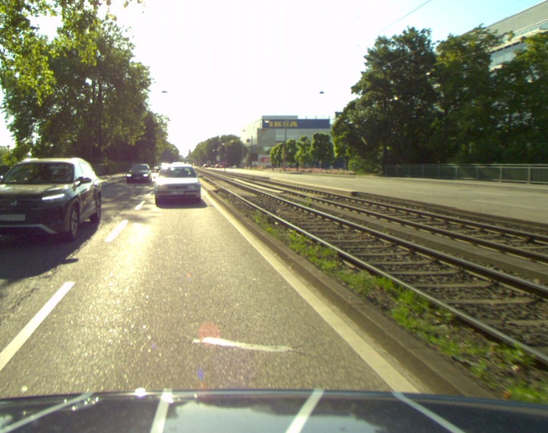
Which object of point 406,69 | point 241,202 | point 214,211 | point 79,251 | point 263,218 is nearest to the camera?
point 79,251

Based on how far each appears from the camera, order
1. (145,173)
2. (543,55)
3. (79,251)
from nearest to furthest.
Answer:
(79,251) < (145,173) < (543,55)

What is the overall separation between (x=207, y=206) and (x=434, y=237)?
25.9ft

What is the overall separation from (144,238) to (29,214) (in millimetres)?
2684

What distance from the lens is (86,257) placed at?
24.3 feet

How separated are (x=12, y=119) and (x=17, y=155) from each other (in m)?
6.25

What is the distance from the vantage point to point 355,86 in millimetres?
55230

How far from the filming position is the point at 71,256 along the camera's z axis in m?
7.47

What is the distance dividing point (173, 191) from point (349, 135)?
40.8m

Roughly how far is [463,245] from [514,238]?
137 cm

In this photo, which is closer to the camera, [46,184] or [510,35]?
[46,184]

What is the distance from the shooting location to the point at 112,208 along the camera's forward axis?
15.0m

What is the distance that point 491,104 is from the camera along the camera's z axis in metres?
42.3

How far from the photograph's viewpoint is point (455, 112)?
47680 mm

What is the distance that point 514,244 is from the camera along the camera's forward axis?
1102 cm

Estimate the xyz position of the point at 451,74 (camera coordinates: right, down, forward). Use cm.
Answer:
(1643, -1408, 4768)

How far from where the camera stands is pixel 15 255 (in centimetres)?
740

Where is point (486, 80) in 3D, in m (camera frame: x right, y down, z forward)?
(17.31, -11.85, 42.59)

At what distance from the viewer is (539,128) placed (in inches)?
1548

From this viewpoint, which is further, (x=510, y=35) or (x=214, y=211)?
(x=510, y=35)

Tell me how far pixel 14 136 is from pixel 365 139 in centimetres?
3638

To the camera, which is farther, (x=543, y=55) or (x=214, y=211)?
(x=543, y=55)

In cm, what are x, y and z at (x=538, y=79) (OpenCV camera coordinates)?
(2248, -1249, 4521)
